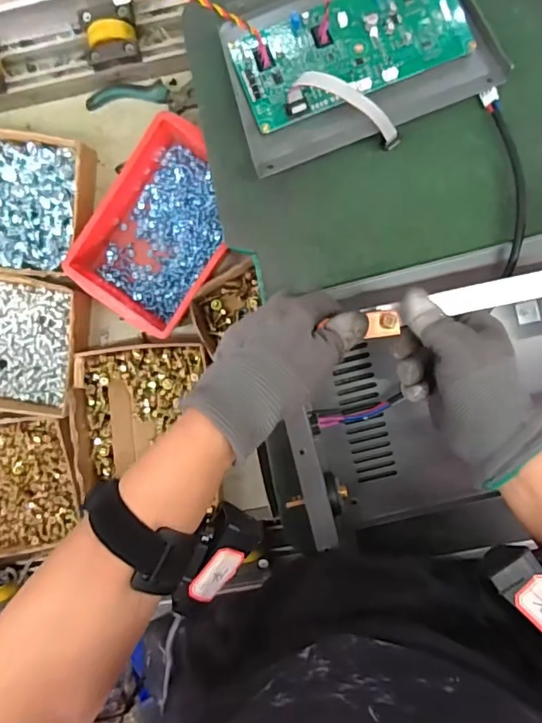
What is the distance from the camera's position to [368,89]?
424 mm

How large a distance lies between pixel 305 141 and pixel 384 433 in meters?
0.283

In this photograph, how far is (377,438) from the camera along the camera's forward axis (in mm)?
486

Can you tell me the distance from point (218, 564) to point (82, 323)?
0.354 m

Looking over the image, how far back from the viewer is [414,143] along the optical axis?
1.509 feet

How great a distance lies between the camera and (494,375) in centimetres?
29.8

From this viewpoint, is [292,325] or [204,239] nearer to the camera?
[292,325]

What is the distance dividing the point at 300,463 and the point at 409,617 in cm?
14.3

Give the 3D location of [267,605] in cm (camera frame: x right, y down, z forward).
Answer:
(-0.2, 19.9, 40.4)

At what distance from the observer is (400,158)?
0.464 metres

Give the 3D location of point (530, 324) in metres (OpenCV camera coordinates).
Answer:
(0.246, -0.035, 0.461)

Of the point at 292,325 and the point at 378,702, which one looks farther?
the point at 292,325

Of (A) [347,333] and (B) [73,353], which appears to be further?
(B) [73,353]

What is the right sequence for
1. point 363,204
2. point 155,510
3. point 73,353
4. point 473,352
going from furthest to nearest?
point 73,353
point 363,204
point 473,352
point 155,510

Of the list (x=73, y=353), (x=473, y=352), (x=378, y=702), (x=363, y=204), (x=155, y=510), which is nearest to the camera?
(x=378, y=702)

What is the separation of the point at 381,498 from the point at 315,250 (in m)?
0.252

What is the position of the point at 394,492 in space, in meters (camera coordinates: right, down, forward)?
(0.123, 0.130, 0.484)

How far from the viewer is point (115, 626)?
264 mm

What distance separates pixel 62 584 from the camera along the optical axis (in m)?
0.258

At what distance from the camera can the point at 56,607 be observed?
25.3 cm

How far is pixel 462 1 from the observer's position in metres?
0.427

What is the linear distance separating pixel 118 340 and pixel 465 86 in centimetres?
44.6

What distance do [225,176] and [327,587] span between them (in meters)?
0.377
